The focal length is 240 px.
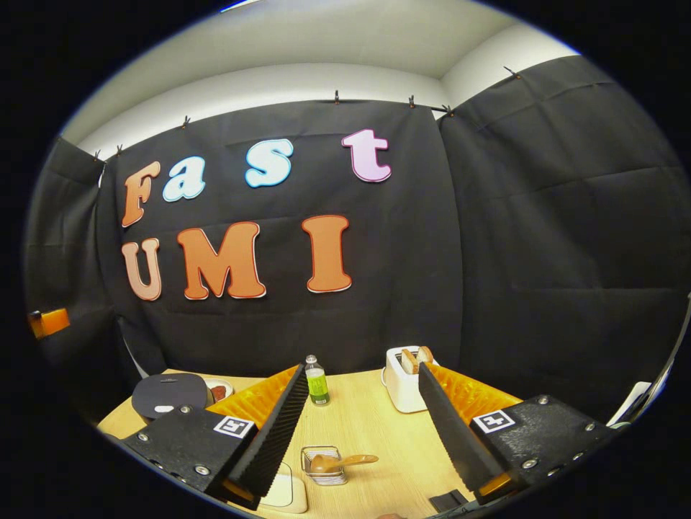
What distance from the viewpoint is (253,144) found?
0.788 m

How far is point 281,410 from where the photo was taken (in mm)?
88

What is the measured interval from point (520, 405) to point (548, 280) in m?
0.706

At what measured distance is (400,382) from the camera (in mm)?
481

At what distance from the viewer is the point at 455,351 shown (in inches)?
33.52

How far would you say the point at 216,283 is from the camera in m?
0.770

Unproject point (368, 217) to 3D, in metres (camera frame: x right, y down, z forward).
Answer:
(0.088, -0.181, 0.851)

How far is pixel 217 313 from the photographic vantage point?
2.542 ft

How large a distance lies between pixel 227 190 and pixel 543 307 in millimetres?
1219

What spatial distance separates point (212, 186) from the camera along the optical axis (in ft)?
2.521

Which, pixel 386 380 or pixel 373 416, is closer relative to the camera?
pixel 373 416

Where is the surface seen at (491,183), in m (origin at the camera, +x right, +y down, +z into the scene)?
(0.562, -0.341, 0.710)

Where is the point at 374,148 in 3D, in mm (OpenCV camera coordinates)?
(115, -524, 847)

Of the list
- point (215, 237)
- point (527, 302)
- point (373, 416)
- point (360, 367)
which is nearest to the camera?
point (373, 416)

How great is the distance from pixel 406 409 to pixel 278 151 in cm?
108.8

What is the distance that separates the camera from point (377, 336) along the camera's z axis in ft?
2.795

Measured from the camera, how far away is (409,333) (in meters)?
0.856

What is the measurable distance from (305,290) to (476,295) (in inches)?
26.37

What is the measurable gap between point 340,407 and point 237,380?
1.522 feet

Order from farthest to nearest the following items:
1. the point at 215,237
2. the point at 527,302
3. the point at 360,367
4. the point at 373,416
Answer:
the point at 360,367, the point at 215,237, the point at 527,302, the point at 373,416

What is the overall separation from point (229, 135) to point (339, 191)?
0.595m

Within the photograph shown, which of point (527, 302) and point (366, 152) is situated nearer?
point (527, 302)
